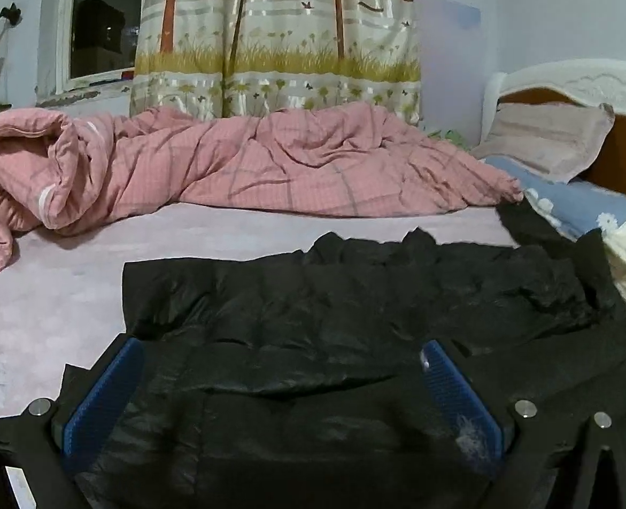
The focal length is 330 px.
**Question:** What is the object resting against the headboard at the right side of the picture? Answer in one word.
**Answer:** Pillow

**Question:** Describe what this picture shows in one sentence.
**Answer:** A black puffy garment is spread out on a bed in front of a rumpled pink checked quilt, with gripper fingers with blue pads at the bottom and a patterned curtain in the background.

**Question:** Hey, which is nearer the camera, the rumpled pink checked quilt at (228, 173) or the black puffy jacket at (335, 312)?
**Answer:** the black puffy jacket

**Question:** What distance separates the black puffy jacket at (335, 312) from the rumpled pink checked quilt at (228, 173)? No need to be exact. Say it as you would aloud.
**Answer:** forty-six centimetres

